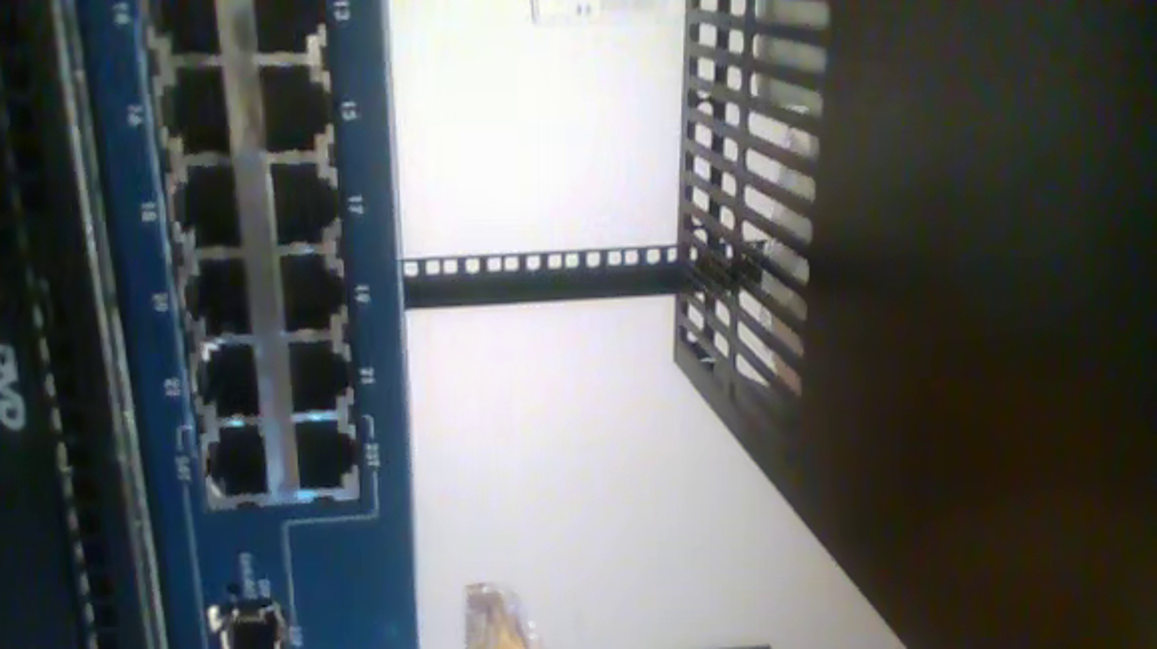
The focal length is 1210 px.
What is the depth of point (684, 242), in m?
0.630
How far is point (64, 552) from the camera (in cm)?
19.3
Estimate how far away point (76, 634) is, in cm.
19.8
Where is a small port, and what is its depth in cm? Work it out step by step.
Pixel: (310, 286)
Endpoints: (312, 254), (312, 328)
Span in the image = 328 - 254 = 74 px
Physical span: about 1.2 cm
Distance = focal length * physical span / span in the image = 1210 * 1.2 / 74 = 19.6 cm
